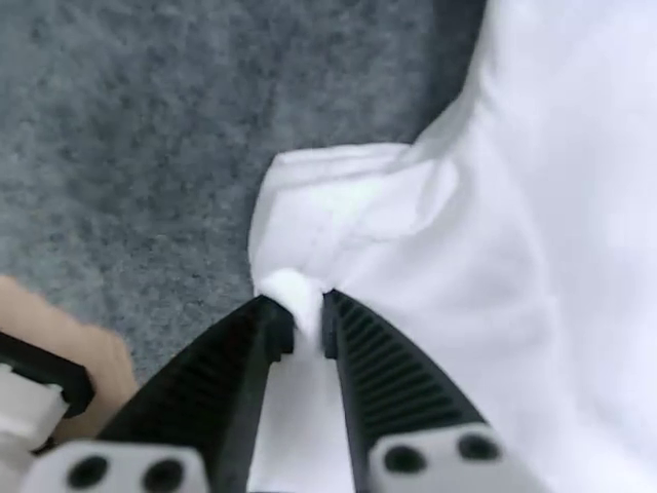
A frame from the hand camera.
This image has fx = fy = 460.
**What's the camera's distance to the spot at [219, 454]? Measure in meters. Leave out the unit.**
0.079

**What's the camera's distance to the spot at [342, 276]? Measure in meters. Leave out the unit.**
0.108

**What's the camera's distance to the spot at [75, 337]? Measure in meters. Leave out the unit.**
0.131

**What's the camera's distance to the spot at [120, 165]? Measure in meters. Leave out the unit.**
0.099

**What's the camera's distance to the spot at [332, 129]? Measure in meters. Leave out the unit.**
0.091

**What's the camera's distance to the spot at [73, 340]? Measure in meters. Leave out the unit.**
0.132

**In the actual world, the spot at [103, 464] is how far from the spot at [219, 454]? Measure in meters. Leave out the unit.**
0.018

